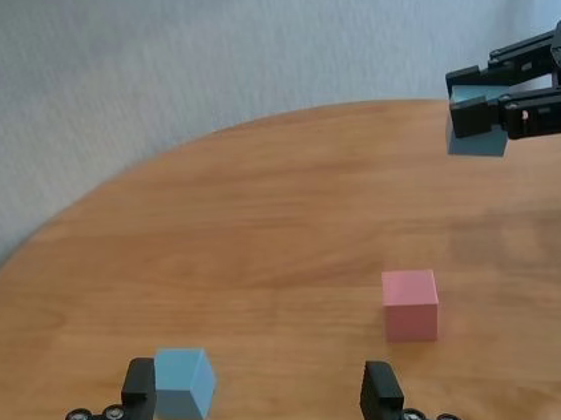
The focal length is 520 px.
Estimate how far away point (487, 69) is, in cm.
29.9
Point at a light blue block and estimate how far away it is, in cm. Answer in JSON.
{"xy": [185, 386], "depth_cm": 29.0}
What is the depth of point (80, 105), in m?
0.545
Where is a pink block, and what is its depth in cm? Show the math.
Pixel: (411, 305)
Opposite edges: (410, 270), (410, 340)
Size in pixels = 340 − 270 = 70 px
Real size ≈ 4.2 cm
Distance from the camera = focal length × real size ÷ size in pixels = 520 × 4.2 ÷ 70 = 31.2 cm
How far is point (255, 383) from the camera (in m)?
0.317
